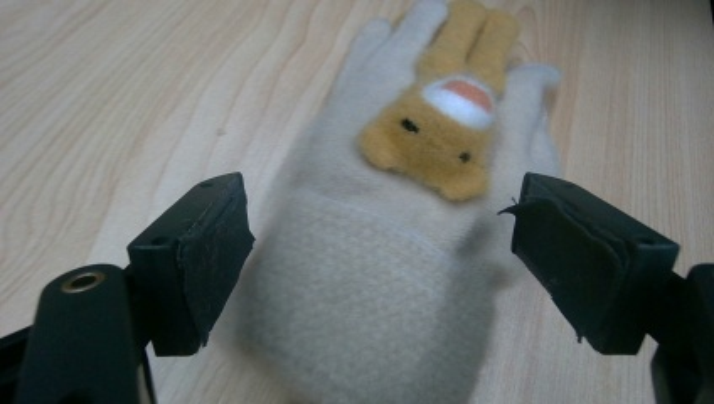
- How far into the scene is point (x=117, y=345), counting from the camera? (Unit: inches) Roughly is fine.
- around 2 inches
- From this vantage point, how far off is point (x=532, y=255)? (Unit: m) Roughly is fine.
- around 0.09 metres
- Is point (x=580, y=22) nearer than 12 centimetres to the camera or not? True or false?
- false
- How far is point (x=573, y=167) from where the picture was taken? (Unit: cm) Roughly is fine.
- around 17 centimetres
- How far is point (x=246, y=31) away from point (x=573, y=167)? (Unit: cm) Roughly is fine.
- around 18 centimetres
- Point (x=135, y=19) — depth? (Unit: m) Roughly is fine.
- around 0.19 metres
